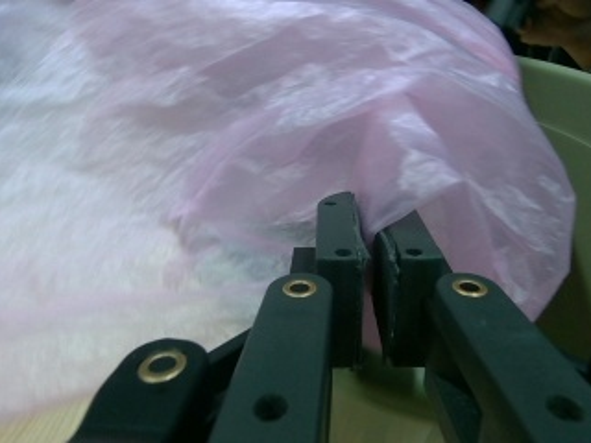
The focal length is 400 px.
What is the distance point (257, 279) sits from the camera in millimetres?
130

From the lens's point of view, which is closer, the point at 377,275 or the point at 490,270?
the point at 377,275

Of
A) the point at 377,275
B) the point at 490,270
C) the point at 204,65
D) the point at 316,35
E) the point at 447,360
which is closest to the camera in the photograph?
the point at 447,360

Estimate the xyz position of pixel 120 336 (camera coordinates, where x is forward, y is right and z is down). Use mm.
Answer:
(150, -62, 42)

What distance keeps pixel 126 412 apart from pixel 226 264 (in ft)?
0.28

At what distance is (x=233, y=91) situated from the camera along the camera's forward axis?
165 millimetres

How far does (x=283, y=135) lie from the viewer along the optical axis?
0.408 ft

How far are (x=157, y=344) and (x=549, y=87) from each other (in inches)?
9.13

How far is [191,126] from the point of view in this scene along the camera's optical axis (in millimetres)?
173

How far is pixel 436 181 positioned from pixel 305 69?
0.249ft

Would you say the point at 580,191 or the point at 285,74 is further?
the point at 580,191

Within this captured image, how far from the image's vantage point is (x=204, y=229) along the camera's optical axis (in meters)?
0.14

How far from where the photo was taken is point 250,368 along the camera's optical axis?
57 mm

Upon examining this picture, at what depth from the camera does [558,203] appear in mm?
124

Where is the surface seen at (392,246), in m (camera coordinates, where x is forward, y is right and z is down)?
(0.086, 0.021, 0.005)

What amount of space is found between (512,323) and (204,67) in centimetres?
15.4

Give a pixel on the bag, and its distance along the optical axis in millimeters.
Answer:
(309, 119), 122 millimeters

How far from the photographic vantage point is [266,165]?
0.13 m
